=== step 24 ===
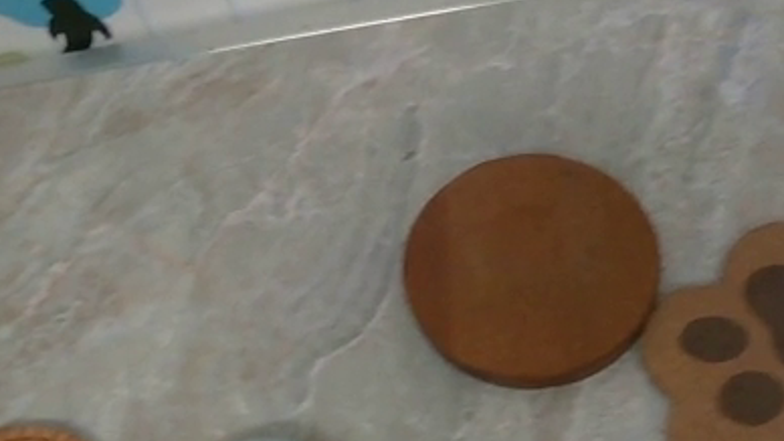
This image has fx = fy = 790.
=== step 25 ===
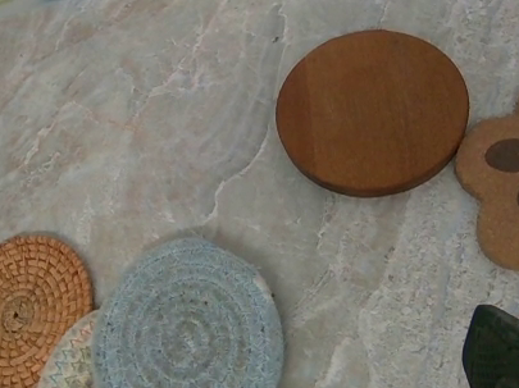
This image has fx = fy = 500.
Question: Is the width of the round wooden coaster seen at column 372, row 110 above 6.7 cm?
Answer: yep

